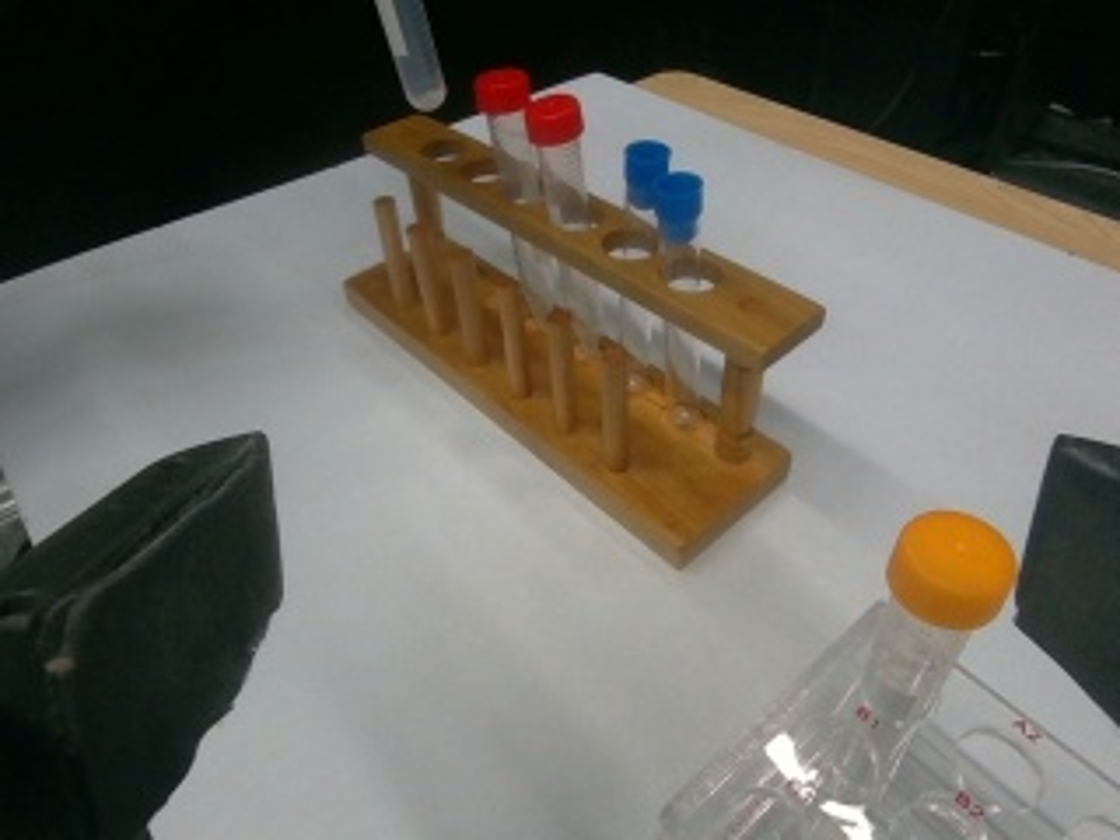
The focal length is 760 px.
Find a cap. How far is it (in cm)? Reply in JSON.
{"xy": [953, 565], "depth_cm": 13.8}
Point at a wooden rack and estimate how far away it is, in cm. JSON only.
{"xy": [677, 477], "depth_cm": 29.7}
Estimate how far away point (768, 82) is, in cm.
143.5
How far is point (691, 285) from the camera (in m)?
0.274
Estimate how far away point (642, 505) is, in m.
0.287
